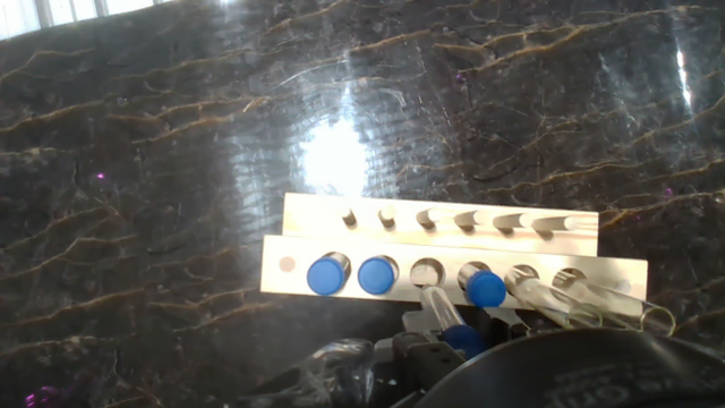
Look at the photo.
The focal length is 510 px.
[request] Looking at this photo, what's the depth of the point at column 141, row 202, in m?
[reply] 0.394
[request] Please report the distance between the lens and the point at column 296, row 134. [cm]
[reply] 39.7
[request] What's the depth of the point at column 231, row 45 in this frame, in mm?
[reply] 398
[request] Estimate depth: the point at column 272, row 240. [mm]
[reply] 314
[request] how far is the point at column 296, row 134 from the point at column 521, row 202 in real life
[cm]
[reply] 18.3
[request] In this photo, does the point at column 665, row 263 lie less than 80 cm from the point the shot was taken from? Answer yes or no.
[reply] yes
